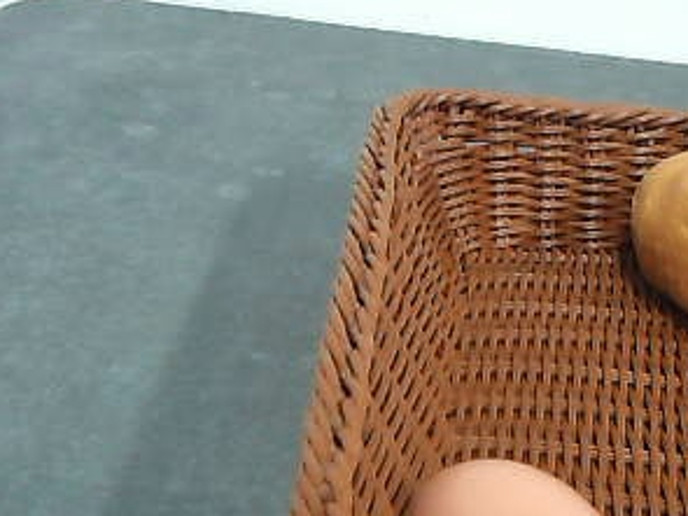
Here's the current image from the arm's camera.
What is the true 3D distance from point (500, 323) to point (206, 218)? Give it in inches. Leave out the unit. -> 6.0
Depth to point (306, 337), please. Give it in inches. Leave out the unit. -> 15.4
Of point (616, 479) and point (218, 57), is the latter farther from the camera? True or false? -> True.
